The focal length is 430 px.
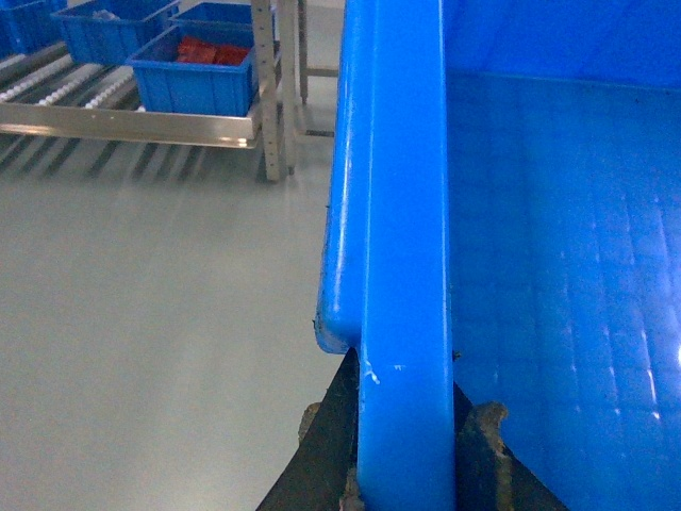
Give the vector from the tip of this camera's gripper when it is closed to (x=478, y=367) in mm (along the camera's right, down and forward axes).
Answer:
(58, 31, 123)

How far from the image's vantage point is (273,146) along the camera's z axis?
5.085 feet

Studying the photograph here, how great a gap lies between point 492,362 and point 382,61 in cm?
17.9

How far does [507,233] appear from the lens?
0.251 m

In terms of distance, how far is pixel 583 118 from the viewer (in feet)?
0.920

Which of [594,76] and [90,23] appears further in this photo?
[90,23]

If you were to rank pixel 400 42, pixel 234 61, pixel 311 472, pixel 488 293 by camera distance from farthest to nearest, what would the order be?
pixel 234 61 → pixel 488 293 → pixel 400 42 → pixel 311 472

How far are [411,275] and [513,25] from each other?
0.247m

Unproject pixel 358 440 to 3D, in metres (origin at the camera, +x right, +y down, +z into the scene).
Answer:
(0.001, 0.028, 0.068)

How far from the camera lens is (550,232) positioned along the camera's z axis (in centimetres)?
25.3

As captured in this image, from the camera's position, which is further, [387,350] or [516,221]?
[516,221]

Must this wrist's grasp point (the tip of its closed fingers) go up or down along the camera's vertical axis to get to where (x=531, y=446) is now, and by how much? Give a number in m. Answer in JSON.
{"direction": "down", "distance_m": 0.067}

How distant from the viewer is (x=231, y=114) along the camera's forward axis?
1.338 metres

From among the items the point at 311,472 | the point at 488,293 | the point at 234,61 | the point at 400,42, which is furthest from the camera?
the point at 234,61

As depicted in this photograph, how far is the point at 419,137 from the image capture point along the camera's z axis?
3.22 inches

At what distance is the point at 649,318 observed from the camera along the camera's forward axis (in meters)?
0.237

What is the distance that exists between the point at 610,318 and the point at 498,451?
212 mm

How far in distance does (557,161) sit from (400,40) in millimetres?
217

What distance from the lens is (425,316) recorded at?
72mm

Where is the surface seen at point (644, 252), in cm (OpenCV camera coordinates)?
(17.2, -0.7, 25.1)

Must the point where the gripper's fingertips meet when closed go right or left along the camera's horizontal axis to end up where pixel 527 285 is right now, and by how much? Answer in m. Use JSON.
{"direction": "right", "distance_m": 0.090}

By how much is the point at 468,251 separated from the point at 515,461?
0.192 metres

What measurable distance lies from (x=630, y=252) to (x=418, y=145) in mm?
227

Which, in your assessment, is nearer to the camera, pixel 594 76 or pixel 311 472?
pixel 311 472

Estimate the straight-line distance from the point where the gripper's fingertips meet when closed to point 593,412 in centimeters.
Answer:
17.4

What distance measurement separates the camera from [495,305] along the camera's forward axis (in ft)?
0.774

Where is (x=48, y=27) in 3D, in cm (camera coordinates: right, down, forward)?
(-124.1, -98.3, 177.7)
